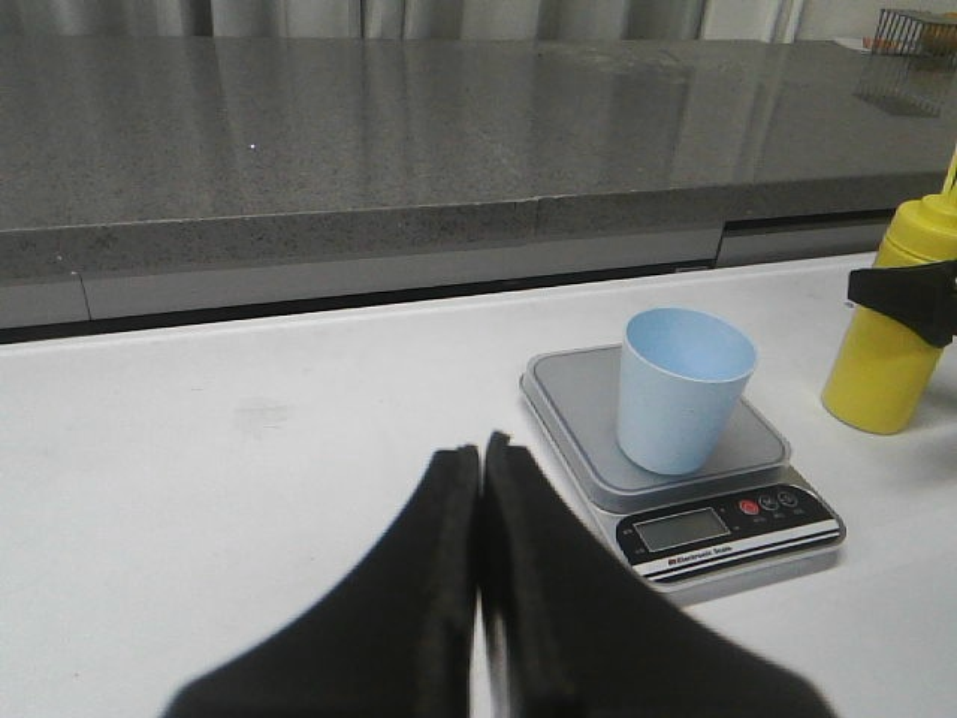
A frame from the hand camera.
From the image, the width of the cup at (685, 359) is estimated at 6.7cm.
The camera is separated from the cup at (685, 359) by 46.4cm.
The estimated distance from the scale at (728, 527) to the cup at (685, 359) is 10.4cm.
